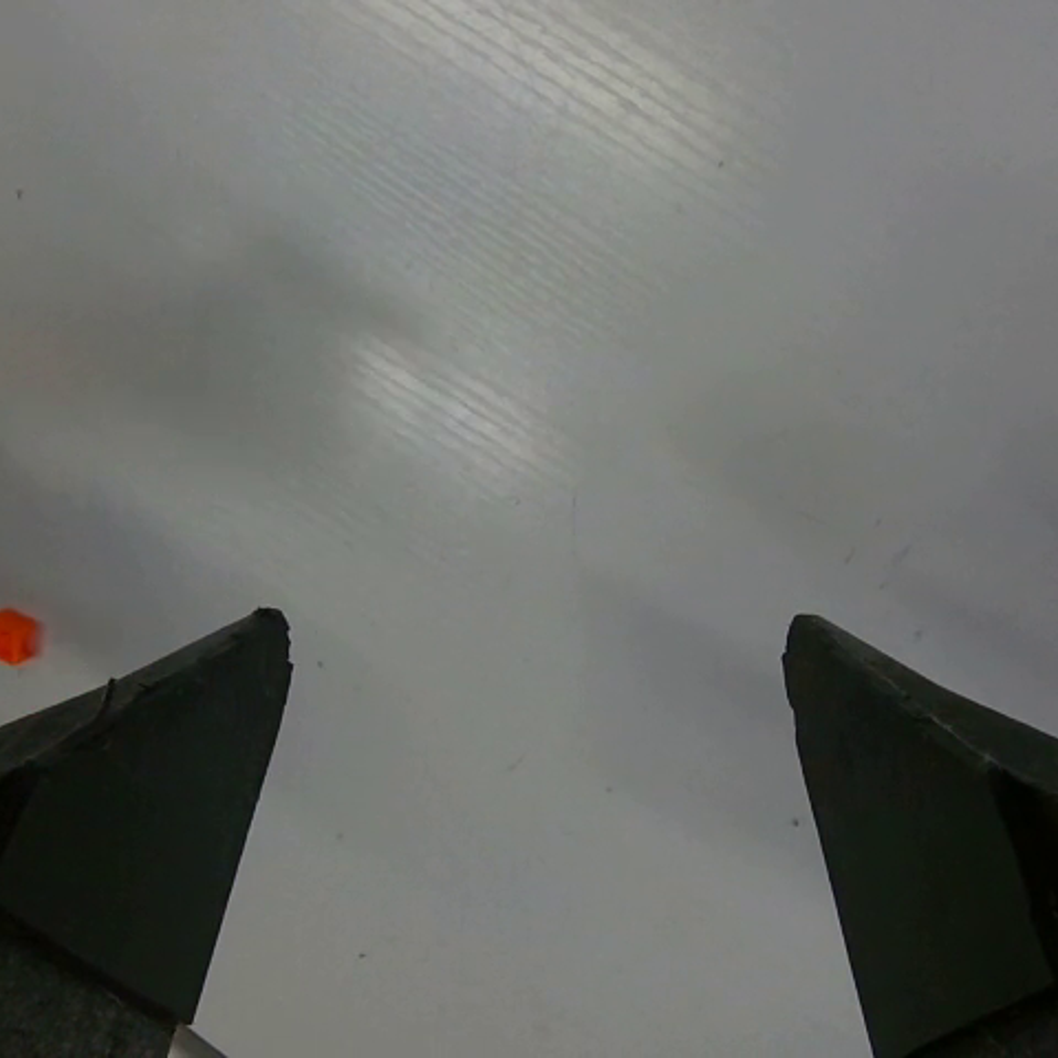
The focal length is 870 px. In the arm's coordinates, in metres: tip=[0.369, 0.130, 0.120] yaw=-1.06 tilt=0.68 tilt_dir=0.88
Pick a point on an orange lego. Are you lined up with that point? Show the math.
Orange lego: pixel (9, 633)
Spot straight below the gripper: (655, 502)
Error right in the picture ≈ -0.246 m
Error up in the picture ≈ -0.066 m
Picture right, in the arm's axes = (cos(yaw), sin(yaw)) = (cos(-1.06), sin(-1.06)) = (0.489, -0.872)
Picture up, in the arm's axes = (-sin(yaw), cos(yaw)) = (0.872, 0.489)
Move = error right · picture right + error up · picture up = -0.246 · (0.489, -0.872) + (-0.066) · (0.872, 0.489) = (-0.178, 0.182) m
Goal = tip + move = (0.369, 0.130) + (-0.178, 0.182) = (0.191, 0.312) m
Length of the move = √((-0.178)² + 0.182²) = 0.255 m
Lined up (within 0.02 m)? 0.255 ≥ 0.02, so no
